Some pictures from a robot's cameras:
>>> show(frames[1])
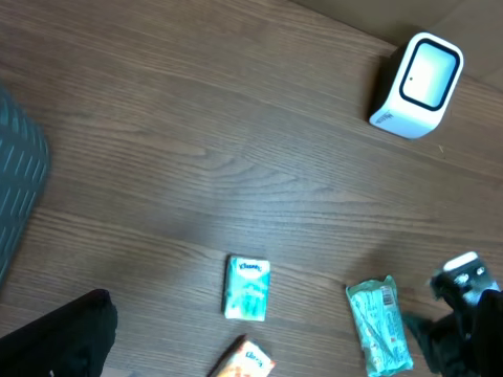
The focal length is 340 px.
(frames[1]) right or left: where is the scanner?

Right

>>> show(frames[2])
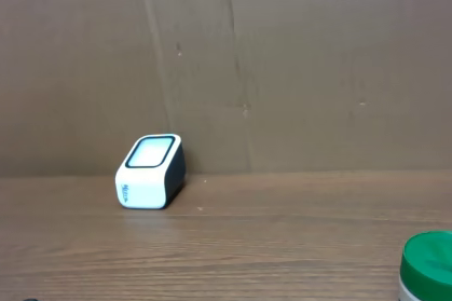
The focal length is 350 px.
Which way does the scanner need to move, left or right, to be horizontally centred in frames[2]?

Right

